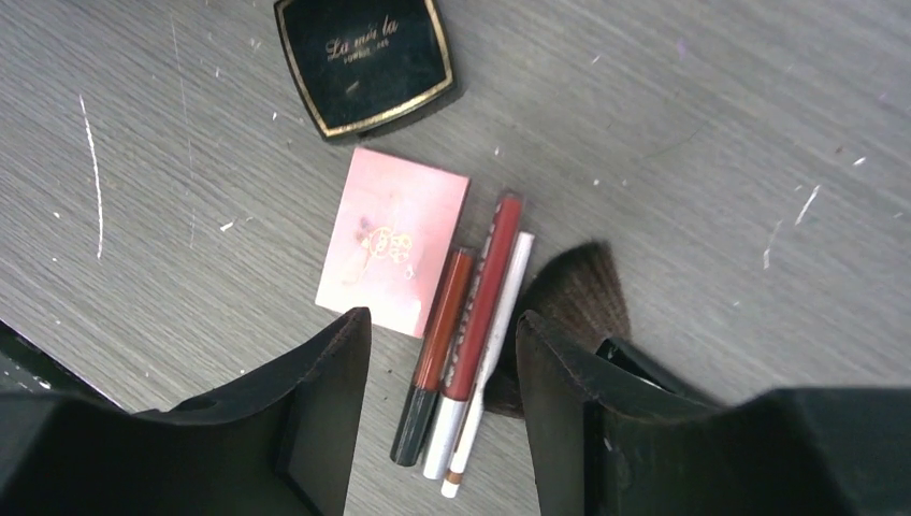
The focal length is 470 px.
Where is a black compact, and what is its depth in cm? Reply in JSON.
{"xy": [365, 47], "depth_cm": 18.7}
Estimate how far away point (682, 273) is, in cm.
19.8
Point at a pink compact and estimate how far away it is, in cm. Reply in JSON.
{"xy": [403, 198], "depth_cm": 20.0}
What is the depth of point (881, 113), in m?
0.183
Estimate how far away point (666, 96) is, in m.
0.192
